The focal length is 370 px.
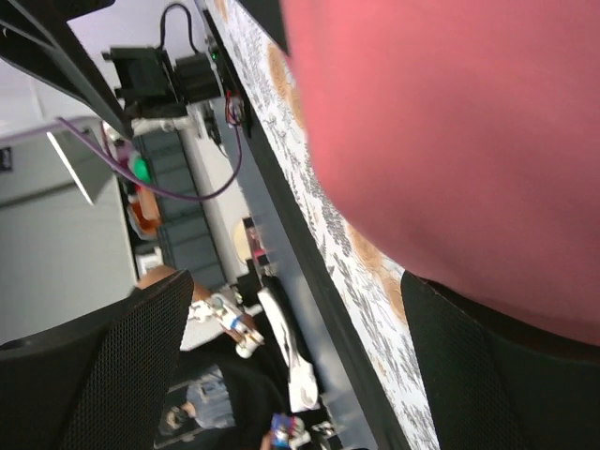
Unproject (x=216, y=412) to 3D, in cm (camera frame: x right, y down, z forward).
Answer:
(-22.3, 48.4, 97.0)

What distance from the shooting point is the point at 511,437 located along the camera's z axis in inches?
2.85

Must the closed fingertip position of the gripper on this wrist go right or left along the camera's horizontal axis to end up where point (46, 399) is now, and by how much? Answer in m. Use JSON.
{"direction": "left", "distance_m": 0.043}

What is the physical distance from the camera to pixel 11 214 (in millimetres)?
2912

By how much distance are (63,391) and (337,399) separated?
0.536 metres

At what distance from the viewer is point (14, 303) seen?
275.0 cm

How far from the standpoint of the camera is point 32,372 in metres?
0.060

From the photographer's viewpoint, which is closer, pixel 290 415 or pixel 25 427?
pixel 25 427

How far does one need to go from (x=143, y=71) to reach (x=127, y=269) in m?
2.741

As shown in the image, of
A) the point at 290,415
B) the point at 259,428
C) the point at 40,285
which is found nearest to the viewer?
the point at 290,415

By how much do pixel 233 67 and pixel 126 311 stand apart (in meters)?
0.422

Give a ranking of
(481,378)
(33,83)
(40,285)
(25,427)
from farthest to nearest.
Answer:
(40,285) > (33,83) > (481,378) > (25,427)

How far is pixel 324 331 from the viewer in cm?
45.3

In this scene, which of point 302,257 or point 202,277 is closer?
point 302,257

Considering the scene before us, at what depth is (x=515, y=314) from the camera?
92mm

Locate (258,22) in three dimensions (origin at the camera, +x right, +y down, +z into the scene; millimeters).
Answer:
(-21, -104, 183)

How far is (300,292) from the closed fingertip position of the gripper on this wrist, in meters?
0.387

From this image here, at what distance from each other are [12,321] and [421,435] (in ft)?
11.100

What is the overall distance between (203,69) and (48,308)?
3010 mm

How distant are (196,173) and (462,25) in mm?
2679

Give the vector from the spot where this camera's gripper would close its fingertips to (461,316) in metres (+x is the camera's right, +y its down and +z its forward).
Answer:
(0.043, 0.004, -0.054)

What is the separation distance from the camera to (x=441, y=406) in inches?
4.22

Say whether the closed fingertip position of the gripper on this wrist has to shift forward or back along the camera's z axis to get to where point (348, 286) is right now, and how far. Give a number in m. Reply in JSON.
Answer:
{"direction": "forward", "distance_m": 0.134}

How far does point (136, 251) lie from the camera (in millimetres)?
2705

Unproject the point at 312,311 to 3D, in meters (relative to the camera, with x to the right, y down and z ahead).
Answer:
(0.016, 0.109, 0.487)

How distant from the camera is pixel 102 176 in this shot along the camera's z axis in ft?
4.226

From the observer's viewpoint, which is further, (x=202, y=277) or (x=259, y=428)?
(x=202, y=277)
